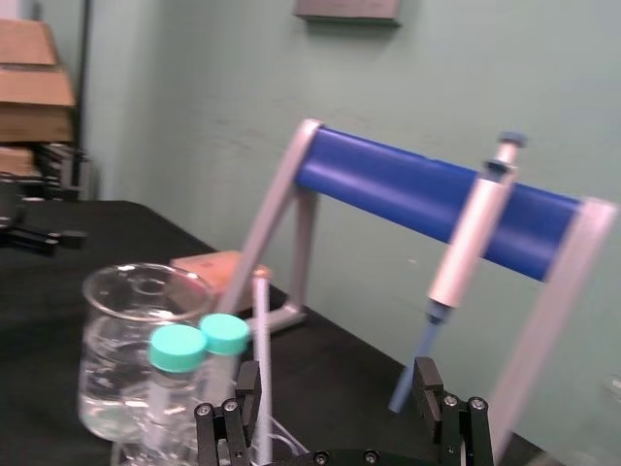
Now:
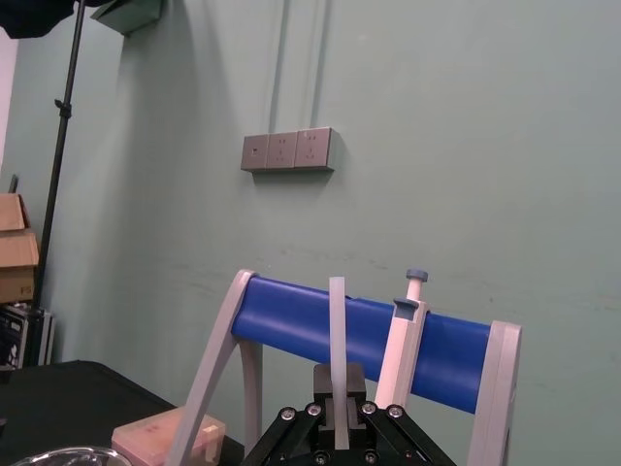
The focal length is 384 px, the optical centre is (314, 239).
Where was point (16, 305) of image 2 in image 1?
[53, 145]
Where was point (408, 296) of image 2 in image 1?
[502, 160]
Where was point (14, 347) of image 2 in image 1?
[55, 184]
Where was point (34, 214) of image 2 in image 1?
[64, 49]
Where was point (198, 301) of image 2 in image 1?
[236, 159]
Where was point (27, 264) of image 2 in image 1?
[60, 104]
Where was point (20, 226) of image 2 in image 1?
[51, 61]
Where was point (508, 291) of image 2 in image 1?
[570, 183]
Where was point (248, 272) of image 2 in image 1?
[316, 122]
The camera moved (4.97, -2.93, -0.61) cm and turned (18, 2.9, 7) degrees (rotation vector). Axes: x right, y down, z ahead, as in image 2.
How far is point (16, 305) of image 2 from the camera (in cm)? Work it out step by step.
Match in image 1: (53, 145)
Lens distortion: small
Without the rotation = (53, 145) rotated by (-18, -2.9, -7) degrees = (25, 300)
Parallax in x = 25 − 16 = 9 px, too small to triangulate
Depth ≈ 158.9 cm
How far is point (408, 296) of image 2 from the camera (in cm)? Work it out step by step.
Match in image 1: (502, 160)
Lens distortion: small
Without the rotation = (502, 160) rotated by (-18, -2.9, -7) degrees = (471, 262)
Parallax in x = 471 − 408 = 63 px
Pixels from centre = 471 − 314 = 157 px
Depth = (focal length × move right − pixels from centre × move ahead) / parallax = (384 × 4.97 − 157 × (-0.61)) / 63 = (1908.48 − (-95.77)) / 63 = 2004.25 / 63 = 31.8 cm
